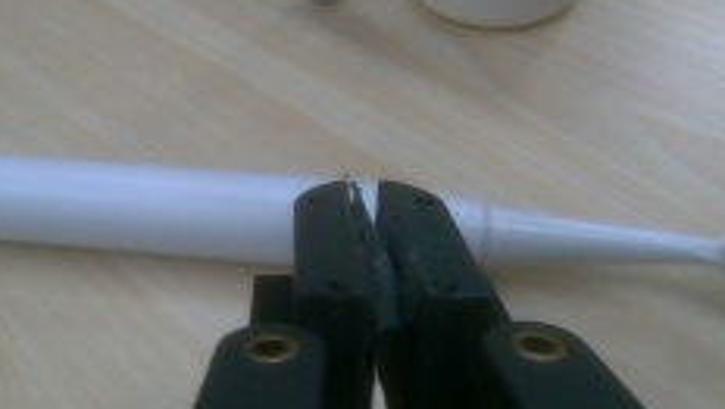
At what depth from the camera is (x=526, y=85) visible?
0.787 ft

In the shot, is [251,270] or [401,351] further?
[251,270]

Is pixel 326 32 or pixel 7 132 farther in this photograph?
pixel 326 32

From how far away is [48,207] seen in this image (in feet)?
0.601

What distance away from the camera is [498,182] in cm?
21.4

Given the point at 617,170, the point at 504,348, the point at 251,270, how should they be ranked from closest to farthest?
the point at 504,348 < the point at 251,270 < the point at 617,170

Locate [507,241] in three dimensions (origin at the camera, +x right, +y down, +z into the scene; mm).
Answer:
(37, 10, 180)

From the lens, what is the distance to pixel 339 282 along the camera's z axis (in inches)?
3.10

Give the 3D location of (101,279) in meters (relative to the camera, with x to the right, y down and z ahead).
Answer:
(-0.076, 0.022, 0.192)

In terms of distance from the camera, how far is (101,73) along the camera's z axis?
249mm

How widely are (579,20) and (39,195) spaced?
0.200 m

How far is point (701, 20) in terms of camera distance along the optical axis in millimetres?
260

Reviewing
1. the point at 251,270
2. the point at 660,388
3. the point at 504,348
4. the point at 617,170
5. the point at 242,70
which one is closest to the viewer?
the point at 504,348

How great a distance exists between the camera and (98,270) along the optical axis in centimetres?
19.4

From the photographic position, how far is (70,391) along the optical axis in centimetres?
17.1

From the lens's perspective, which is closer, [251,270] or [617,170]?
[251,270]

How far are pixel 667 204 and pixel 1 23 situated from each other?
260 mm

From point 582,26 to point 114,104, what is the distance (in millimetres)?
175

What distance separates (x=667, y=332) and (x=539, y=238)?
40mm

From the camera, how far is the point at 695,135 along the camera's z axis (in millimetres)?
224

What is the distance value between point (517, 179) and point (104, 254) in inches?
5.02

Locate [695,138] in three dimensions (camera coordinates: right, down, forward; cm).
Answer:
(10.4, -2.1, 22.4)

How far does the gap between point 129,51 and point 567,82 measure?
163 mm
